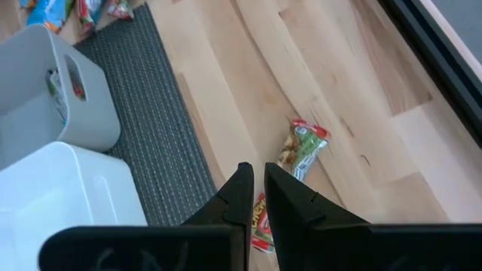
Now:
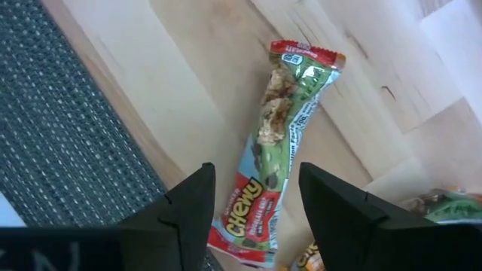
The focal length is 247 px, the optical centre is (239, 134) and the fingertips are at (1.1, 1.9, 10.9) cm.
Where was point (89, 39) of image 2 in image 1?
[196, 106]
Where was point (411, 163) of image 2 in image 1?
[377, 209]
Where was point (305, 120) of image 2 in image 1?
[306, 167]
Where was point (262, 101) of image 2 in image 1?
[280, 151]
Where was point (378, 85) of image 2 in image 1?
[358, 154]
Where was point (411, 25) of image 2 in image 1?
[384, 120]
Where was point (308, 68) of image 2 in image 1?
[309, 136]
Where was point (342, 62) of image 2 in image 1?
[330, 136]
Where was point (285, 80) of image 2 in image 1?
[294, 142]
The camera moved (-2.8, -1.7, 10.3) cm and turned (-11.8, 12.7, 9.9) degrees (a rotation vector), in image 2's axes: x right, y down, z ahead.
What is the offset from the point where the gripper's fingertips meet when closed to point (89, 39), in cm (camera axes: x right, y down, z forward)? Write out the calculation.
Match in image 1: (196, 106)
Lens distortion: small
With the camera's turn undone = (196, 106) rotated by (11.8, -12.7, -9.9) degrees = (123, 63)
Shift in x = 123 - 89 = 34 px
Pixels from centre = 123 - 239 = -116 px
Depth = (focal length * move right - pixels from centre * move ahead) / shift = (247 * (-2.8) - (-116) * 10.3) / 34 = (-691.6 - (-1194.8)) / 34 = 503.2 / 34 = 14.8 cm
Right of the camera: about -9.1 cm
Down from the camera: about -5.8 cm
Offset = (right, down, depth) - fingertips = (-9.1, -5.8, 14.8) - (1.1, 1.9, 10.9) = (-10.2, -7.7, 3.9) cm
If I closed now, would that point be between the fingertips? no
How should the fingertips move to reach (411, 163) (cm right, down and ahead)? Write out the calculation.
Match in image 1: (377, 209)
Lens distortion: small
With the camera's turn undone = (377, 209) rotated by (11.8, -12.7, -9.9) degrees = (315, 135)
Shift in x = 315 - 411 = -96 px
Pixels from centre = 315 - 239 = 76 px
Depth = (focal length * move right - pixels from centre * move ahead) / shift = (247 * (-2.8) - 76 * 10.3) / (-96) = (-691.6 - 782.8) / (-96) = -1474.4 / (-96) = 15.4 cm
Right of the camera: about 10.9 cm
Down from the camera: about 1.9 cm
Offset = (right, down, depth) - fingertips = (10.9, 1.9, 15.4) - (1.1, 1.9, 10.9) = (9.8, 0.0, 4.5) cm
If I closed now, would that point be between the fingertips? no
